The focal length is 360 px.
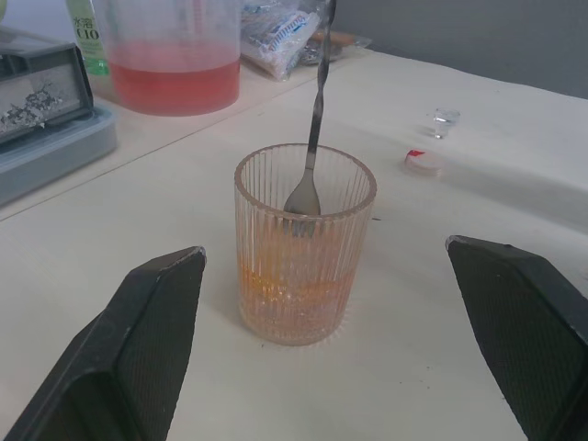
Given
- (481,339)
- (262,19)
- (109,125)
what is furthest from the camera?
(262,19)

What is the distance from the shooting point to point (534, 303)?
0.066 m

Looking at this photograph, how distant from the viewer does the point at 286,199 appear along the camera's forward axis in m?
0.200

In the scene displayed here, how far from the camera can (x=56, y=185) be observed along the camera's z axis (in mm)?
310

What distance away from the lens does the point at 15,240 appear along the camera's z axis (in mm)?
270

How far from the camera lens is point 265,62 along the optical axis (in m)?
0.546

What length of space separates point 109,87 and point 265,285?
423 millimetres

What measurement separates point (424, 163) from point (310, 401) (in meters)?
0.265

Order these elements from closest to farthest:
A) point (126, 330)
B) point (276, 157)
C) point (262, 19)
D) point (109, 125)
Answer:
point (126, 330) → point (276, 157) → point (109, 125) → point (262, 19)

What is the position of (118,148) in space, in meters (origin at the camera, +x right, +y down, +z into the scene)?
(-0.179, -0.073, 0.367)

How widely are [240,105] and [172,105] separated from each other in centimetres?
9.1

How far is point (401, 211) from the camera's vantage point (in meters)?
0.321

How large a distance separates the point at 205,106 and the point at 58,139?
0.568 ft

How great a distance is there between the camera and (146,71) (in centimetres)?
39.6

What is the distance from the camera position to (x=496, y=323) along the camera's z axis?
0.257 ft

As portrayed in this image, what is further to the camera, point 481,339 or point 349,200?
point 349,200

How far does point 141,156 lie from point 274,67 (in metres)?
0.259

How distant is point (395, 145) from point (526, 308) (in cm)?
37.0

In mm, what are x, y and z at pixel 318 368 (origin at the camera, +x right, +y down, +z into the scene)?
(13, 83, 201)

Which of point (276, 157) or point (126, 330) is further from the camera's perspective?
point (276, 157)

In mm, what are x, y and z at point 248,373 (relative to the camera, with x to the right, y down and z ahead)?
(-25, 83, 197)

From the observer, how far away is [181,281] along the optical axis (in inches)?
3.26
